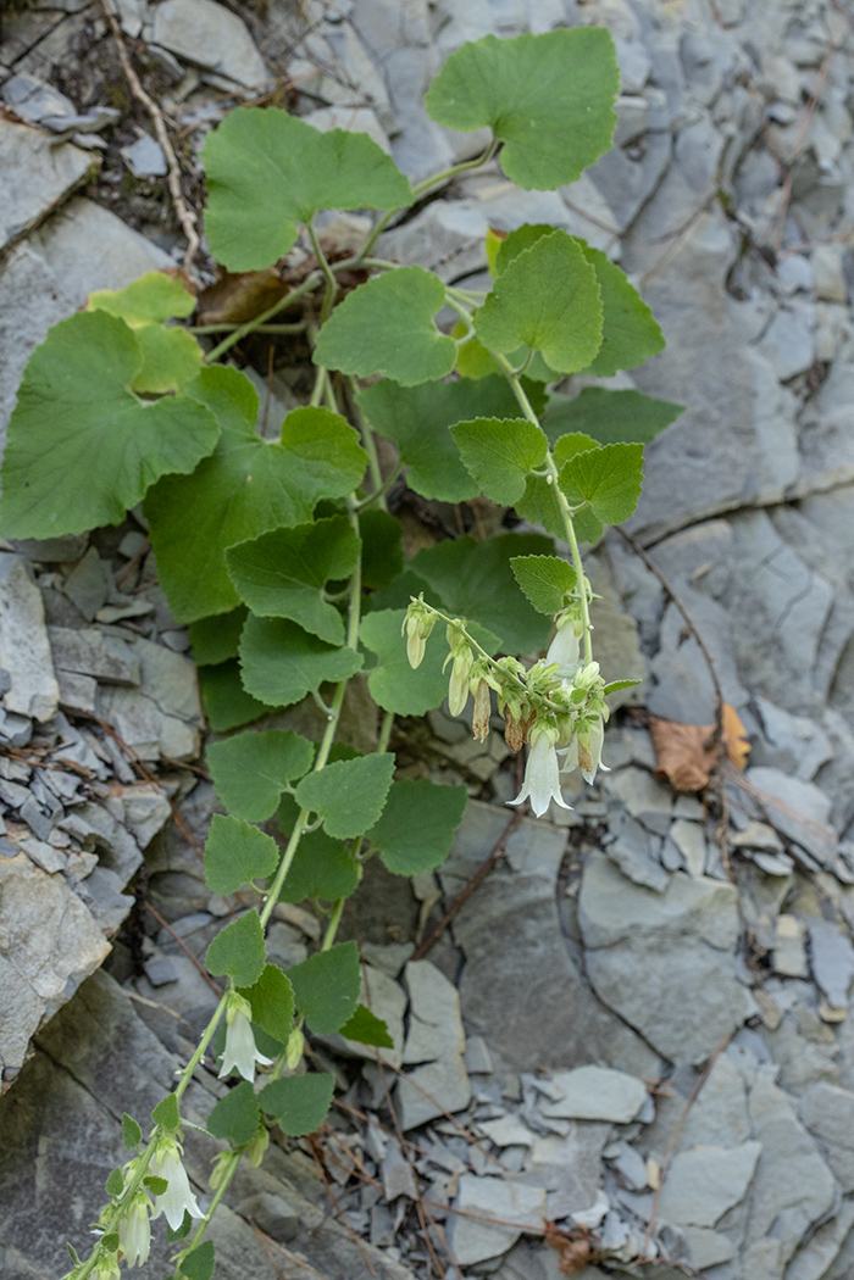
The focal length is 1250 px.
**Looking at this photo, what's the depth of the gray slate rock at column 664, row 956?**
68.0 centimetres.

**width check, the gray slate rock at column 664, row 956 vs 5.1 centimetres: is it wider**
Yep.

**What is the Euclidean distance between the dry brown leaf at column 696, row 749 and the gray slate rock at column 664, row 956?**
12.1 centimetres.

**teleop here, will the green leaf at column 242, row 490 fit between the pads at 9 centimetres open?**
Nope.

